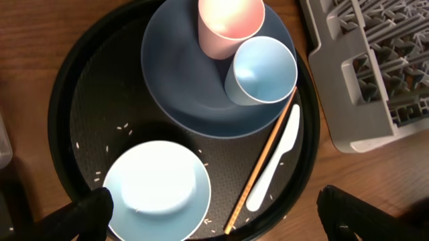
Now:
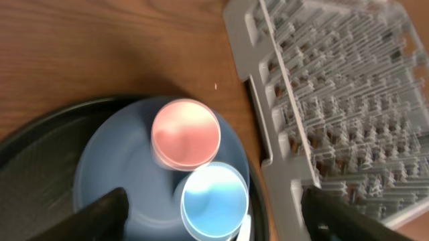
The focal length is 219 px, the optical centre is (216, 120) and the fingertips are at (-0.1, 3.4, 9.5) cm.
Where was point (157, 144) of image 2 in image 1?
[204, 19]
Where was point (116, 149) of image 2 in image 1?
[168, 44]
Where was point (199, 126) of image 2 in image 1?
[242, 8]
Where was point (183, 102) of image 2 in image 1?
out of view
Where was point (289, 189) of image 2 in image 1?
[339, 68]
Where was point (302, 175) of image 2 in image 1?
[355, 52]
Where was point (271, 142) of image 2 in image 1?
[318, 28]
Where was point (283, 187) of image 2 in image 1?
[333, 69]
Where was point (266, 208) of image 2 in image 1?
[315, 94]
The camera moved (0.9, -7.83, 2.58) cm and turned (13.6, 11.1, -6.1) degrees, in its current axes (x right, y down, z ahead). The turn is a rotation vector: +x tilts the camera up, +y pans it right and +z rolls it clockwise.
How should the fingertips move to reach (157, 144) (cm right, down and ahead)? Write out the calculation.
Same point in image 1: (204, 19)
Lens distortion: small
Corrected for the turn = (204, 19) rotated by (-13.6, -11.1, 6.1) degrees = (171, 72)
Disparity in y = 72 - 144 = -72 px
Pixels from centre = 72 - 120 = -48 px
Depth = (focal length * move down - pixels from centre * move ahead) / disparity = (219 * (-7.83) - (-48) * 2.58) / (-72) = (-1714.77 - (-123.84)) / (-72) = -1590.93 / (-72) = 22.1 cm
Right of the camera = (x - centre x) * depth / focal length = (157 - 216) * 22.1 / 219 = -6.0 cm
Down from the camera = (y - centre y) * depth / focal length = (144 - 120) * 22.1 / 219 = 2.4 cm
From the fingertips = (right, down, depth) - fingertips = (-6.0, 2.4, 22.1) - (-0.1, 3.4, 9.5) = (-5.9, -1.0, 12.6) cm
Between the fingers? no
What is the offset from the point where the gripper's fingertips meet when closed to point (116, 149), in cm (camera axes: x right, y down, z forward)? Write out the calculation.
Same point in image 1: (168, 44)
Lens distortion: small
Corrected for the turn = (168, 44) rotated by (-13.6, -11.1, 6.1) degrees = (131, 89)
Disparity in y = 89 - 149 = -60 px
Pixels from centre = 89 - 120 = -31 px
Depth = (focal length * move down - pixels from centre * move ahead) / disparity = (219 * (-7.83) - (-31) * 2.58) / (-60) = (-1714.77 - (-79.98)) / (-60) = -1634.79 / (-60) = 27.2 cm
Right of the camera = (x - centre x) * depth / focal length = (116 - 216) * 27.2 / 219 = -12.4 cm
Down from the camera = (y - centre y) * depth / focal length = (149 - 120) * 27.2 / 219 = 3.6 cm
From the fingertips = (right, down, depth) - fingertips = (-12.4, 3.6, 27.2) - (-0.1, 3.4, 9.5) = (-12.3, 0.2, 17.7) cm
Between the fingers? no
